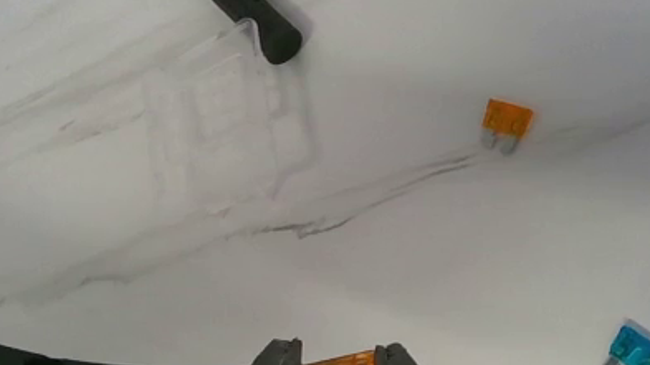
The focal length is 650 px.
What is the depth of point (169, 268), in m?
0.375
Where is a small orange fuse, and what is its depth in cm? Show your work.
Pixel: (506, 121)
Endpoints: (499, 149), (512, 105)
Span in the image = sqrt((512 - 499)^2 + (149 - 105)^2) = 46 px
Actual span ≈ 1.8 cm
Depth = focal length * actual span / span in the image = 650 * 1.8 / 46 = 25.4 cm
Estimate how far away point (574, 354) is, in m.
0.247
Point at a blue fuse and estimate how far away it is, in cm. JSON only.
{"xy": [635, 349], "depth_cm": 23.4}
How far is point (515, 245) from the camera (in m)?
0.261
